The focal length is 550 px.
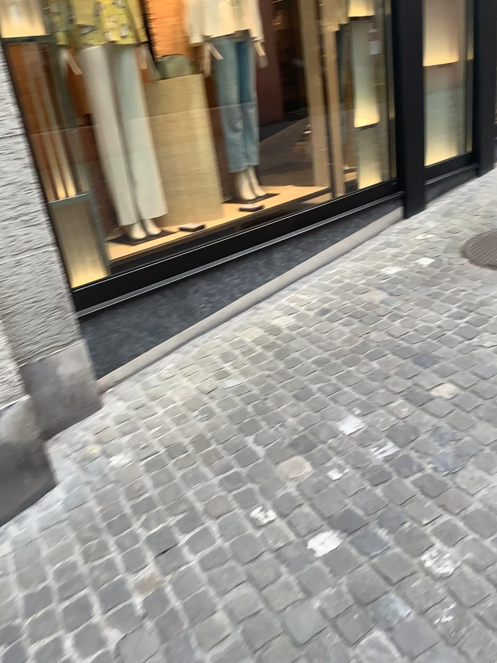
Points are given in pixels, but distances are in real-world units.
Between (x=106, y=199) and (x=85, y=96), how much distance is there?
55 cm

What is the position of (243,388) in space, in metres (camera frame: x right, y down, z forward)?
(-0.02, 0.30, 2.54)

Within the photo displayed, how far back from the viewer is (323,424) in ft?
7.23

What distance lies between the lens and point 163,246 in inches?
114

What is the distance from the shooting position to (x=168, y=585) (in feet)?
5.46

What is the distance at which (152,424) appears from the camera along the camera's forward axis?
241 cm

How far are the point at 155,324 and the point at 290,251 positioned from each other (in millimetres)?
1026

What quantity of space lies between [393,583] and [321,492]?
0.41 meters

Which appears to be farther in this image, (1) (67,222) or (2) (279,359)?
(2) (279,359)

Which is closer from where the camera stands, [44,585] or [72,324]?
[44,585]

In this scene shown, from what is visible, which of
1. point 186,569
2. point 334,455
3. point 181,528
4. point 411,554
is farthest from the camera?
point 334,455

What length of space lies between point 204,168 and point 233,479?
2.12 m

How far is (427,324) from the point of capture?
272 centimetres

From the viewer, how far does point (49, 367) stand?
240 cm

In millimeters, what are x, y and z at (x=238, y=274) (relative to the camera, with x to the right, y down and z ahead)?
(-52, -285, 3148)

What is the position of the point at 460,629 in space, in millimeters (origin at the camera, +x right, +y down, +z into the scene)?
(540, 771, 1389)

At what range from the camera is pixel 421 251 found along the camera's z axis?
3559 millimetres

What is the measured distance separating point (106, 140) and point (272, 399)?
175 cm

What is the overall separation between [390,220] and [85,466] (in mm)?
2829

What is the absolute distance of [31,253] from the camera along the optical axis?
2236 millimetres

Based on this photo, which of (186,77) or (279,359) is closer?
(279,359)

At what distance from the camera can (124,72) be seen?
3.04 metres

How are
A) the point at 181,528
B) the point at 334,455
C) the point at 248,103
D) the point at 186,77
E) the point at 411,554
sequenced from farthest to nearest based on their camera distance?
the point at 248,103 → the point at 186,77 → the point at 334,455 → the point at 181,528 → the point at 411,554
